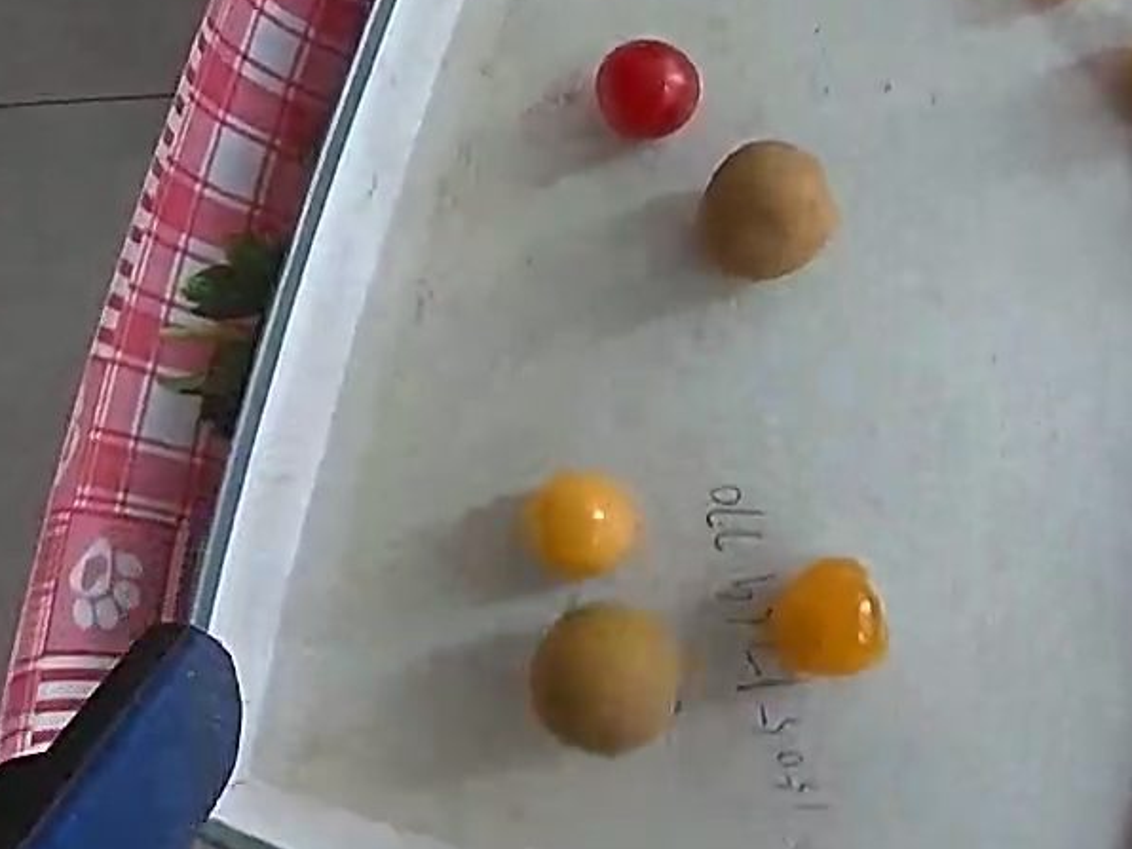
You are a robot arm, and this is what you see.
### I'm about to grab the small brown fruit at pixel (764, 221). How wide is it?
approx. 2.6 cm

### i need the depth for the white tray
approx. 21.7 cm

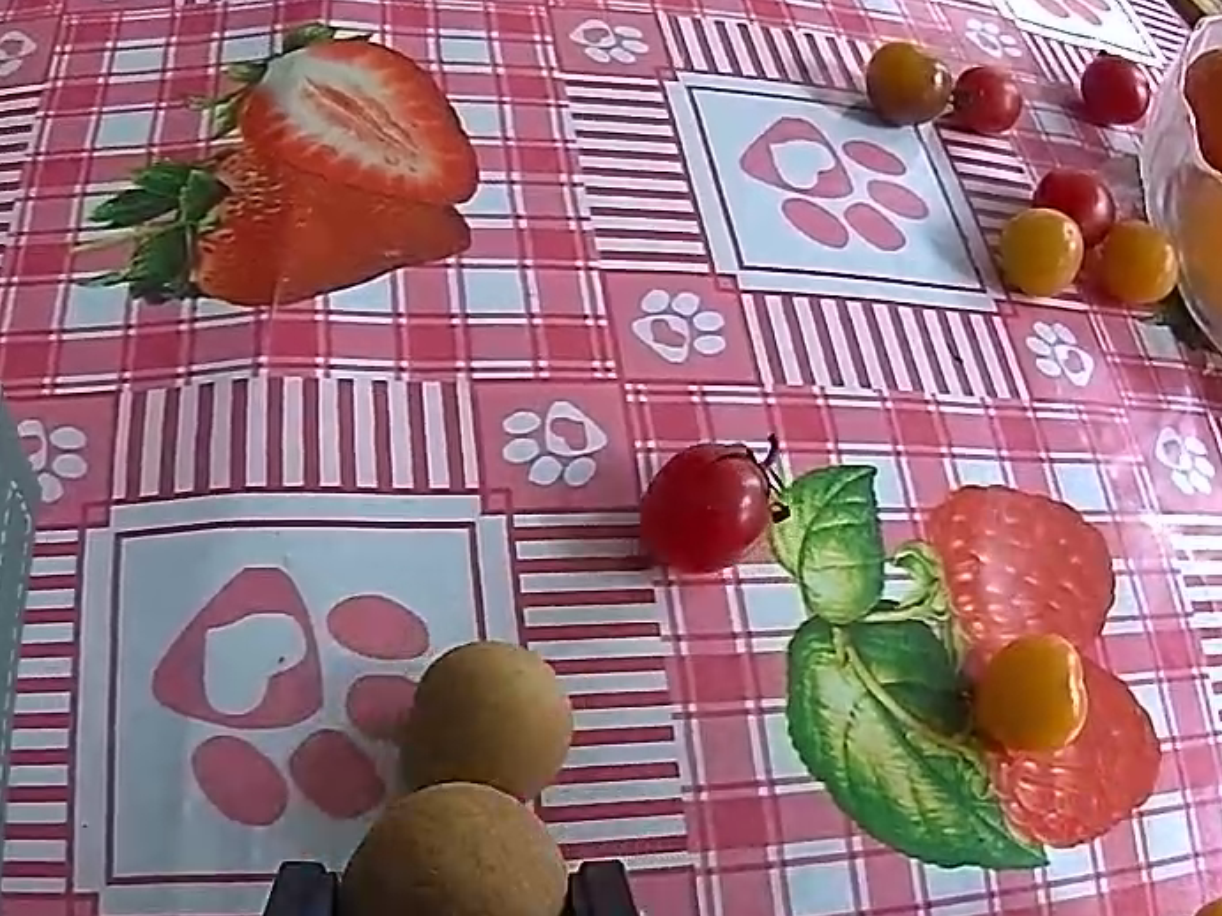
### I'm about to grab the red cherry tomato at pixel (711, 503). How wide is it?
approx. 2.3 cm

### i need the depth for the yellow fruit at pixel (1026, 694)
approx. 17.6 cm

